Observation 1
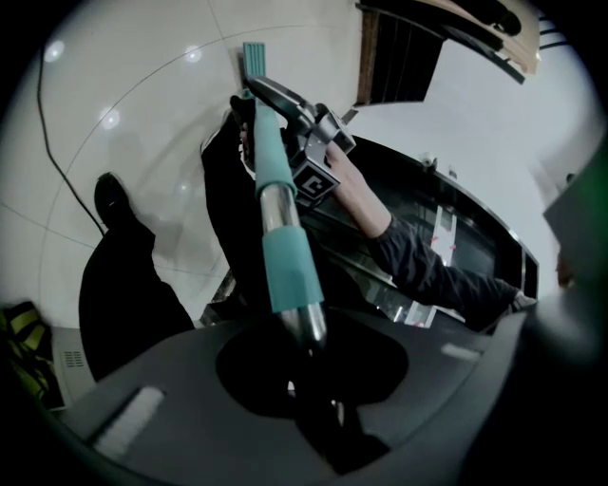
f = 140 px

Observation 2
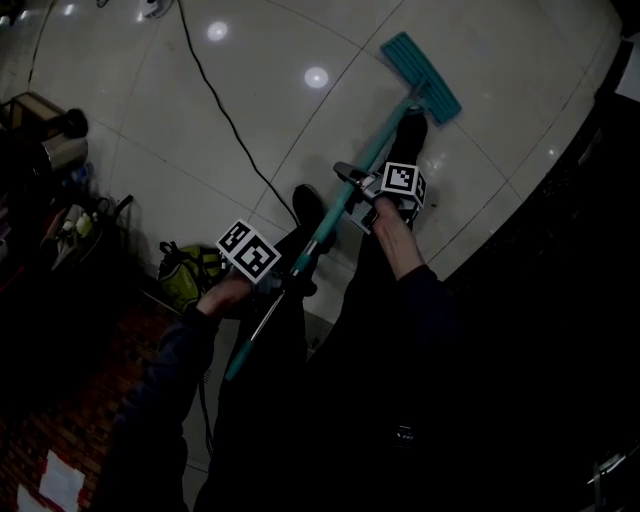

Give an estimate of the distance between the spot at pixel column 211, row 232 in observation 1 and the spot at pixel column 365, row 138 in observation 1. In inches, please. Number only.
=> 54.9
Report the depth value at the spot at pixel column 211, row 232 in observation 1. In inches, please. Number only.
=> 23.9
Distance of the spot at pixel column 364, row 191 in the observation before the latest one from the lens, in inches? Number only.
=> 8.7
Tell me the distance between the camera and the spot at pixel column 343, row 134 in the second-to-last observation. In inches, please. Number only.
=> 7.9
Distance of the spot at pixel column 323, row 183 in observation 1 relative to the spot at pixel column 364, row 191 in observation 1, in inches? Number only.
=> 3.2
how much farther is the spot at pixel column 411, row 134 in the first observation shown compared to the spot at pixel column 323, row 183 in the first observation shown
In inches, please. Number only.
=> 32.7
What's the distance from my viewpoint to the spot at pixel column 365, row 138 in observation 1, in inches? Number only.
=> 41.6
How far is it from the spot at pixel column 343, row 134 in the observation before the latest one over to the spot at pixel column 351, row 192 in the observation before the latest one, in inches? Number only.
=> 4.0
